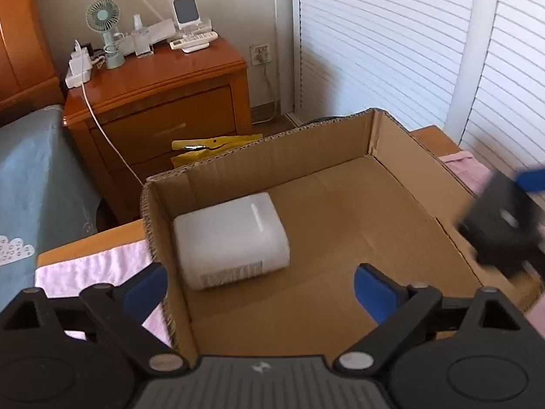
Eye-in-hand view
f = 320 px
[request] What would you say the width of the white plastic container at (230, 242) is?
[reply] 84 mm
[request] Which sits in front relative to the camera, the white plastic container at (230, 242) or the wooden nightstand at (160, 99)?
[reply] The white plastic container
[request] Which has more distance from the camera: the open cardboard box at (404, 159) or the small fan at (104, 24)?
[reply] The small fan
